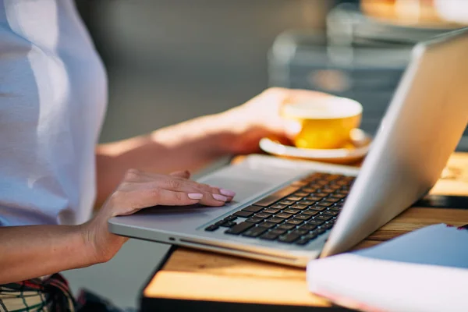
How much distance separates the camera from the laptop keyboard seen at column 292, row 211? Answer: 104.8 cm
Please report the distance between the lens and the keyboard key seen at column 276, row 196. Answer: 111.6 cm
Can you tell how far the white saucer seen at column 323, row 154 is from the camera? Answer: 132.3 cm
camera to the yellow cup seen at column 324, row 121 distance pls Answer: 134.4 cm
